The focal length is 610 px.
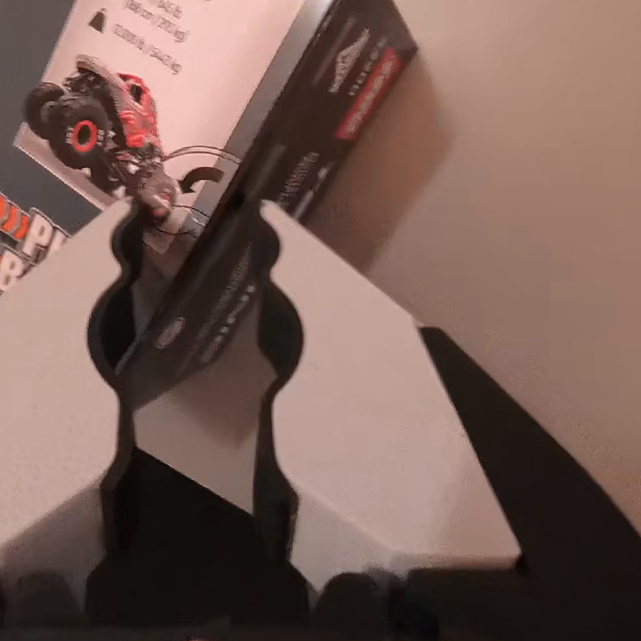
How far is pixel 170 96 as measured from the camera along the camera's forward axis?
136mm

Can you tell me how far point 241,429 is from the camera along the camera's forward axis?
25.1 centimetres

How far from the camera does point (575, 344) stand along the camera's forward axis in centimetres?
21.4

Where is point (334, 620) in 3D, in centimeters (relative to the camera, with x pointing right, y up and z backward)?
(0.0, -2.8, -6.1)

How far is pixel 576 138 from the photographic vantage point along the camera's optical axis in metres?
0.202

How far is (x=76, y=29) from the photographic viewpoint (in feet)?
0.454

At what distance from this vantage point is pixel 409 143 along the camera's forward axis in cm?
21.3

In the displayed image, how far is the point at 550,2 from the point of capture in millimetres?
196

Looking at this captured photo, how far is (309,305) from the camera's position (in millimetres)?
100

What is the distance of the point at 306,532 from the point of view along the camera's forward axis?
75 mm
